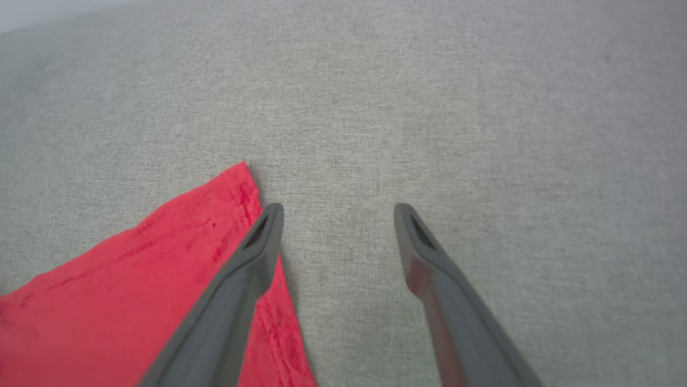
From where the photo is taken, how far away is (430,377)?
0.144m

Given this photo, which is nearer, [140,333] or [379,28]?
[140,333]

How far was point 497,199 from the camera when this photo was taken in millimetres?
168

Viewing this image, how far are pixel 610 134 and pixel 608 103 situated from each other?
24mm

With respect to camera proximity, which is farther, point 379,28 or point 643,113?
point 379,28

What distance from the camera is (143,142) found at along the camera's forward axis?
0.217 m

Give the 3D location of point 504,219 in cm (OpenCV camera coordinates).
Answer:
(9.3, 1.5, 16.4)

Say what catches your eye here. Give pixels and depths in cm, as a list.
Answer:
- garment [112,301]: 17.3 cm

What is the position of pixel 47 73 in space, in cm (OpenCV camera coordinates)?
(-32.4, -13.1, 28.3)

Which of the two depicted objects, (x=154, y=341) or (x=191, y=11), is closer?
(x=154, y=341)

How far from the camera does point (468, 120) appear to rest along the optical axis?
0.189 m

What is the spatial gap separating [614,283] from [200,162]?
265 mm

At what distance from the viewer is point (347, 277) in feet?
0.533

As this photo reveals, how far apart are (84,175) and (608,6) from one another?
0.444m

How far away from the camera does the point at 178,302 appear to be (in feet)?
0.549

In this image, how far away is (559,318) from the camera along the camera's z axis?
5.72 inches

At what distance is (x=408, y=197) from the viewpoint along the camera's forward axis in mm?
174

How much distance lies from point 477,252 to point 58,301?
0.274 meters
